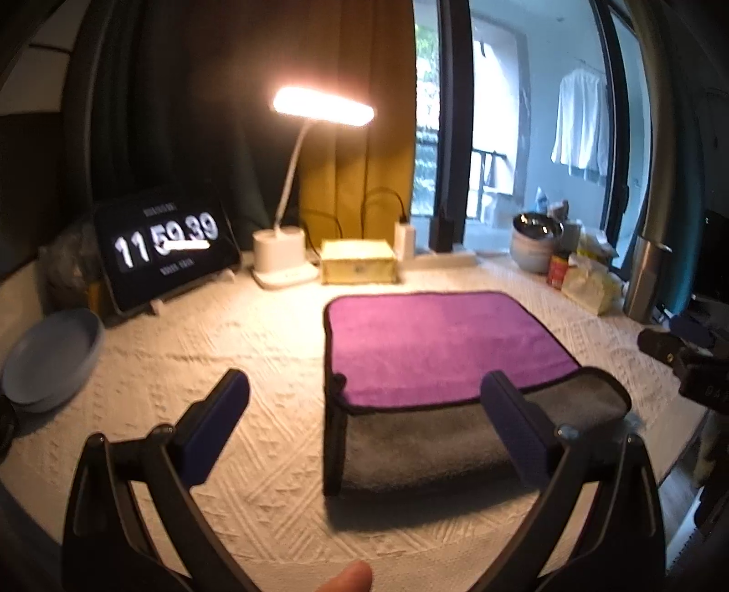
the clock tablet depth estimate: 359 mm
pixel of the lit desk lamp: column 285, row 255
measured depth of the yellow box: 433 mm
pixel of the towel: column 438, row 346
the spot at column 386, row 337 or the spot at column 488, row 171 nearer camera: The spot at column 386, row 337
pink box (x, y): Not in view
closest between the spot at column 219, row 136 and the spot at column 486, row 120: The spot at column 219, row 136
